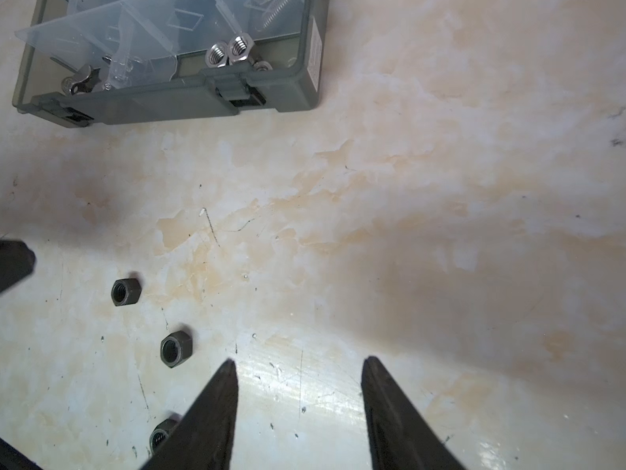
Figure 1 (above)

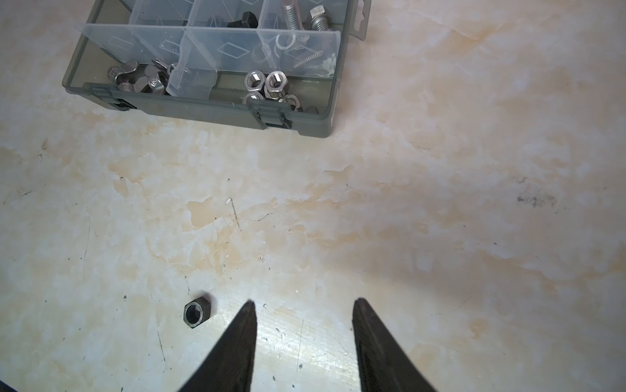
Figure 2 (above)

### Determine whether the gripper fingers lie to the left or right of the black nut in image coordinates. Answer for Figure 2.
Right

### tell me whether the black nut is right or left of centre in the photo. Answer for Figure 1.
Left

